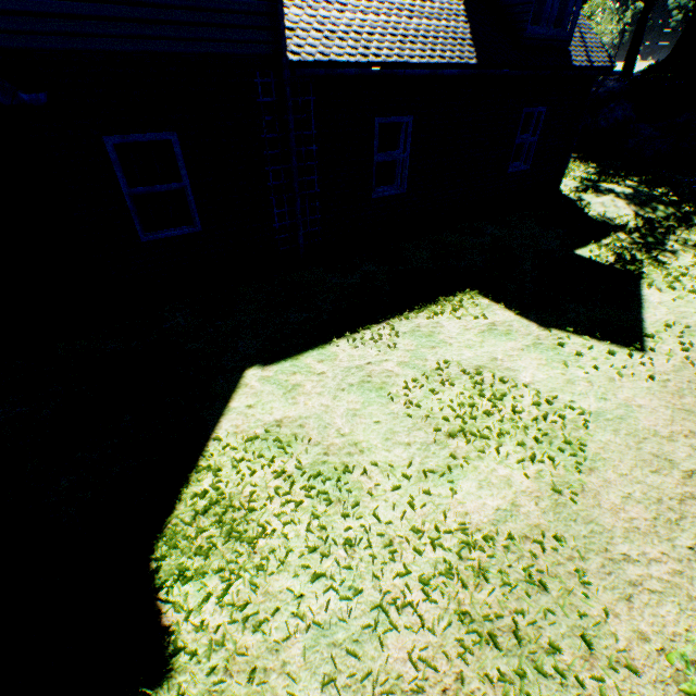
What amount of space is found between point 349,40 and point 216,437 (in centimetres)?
723

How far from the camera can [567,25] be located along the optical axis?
9320mm

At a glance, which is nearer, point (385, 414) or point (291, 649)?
point (291, 649)

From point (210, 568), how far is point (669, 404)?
5743 mm

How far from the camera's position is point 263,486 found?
363 centimetres

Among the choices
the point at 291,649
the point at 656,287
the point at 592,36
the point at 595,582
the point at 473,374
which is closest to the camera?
the point at 291,649

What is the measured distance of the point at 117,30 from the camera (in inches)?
184

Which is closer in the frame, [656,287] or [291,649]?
[291,649]

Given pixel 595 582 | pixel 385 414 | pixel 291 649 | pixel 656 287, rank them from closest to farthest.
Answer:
1. pixel 291 649
2. pixel 595 582
3. pixel 385 414
4. pixel 656 287

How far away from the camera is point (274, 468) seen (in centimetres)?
380

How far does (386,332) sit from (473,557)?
348cm

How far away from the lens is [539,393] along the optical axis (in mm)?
4688

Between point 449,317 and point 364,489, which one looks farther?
point 449,317

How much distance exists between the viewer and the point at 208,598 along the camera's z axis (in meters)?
2.83

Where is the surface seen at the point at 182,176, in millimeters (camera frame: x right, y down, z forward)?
(-2828, -2920, 5934)

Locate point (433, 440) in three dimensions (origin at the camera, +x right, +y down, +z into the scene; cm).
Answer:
(100, 109, 408)

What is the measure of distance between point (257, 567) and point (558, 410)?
394 cm

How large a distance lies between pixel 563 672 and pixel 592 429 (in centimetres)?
264

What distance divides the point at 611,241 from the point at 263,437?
32.2 feet

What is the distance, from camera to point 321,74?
19.4 feet

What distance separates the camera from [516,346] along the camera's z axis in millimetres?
5527

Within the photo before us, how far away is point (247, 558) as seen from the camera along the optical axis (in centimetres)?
309

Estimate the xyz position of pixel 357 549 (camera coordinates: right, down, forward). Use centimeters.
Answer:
(8, 183, 315)
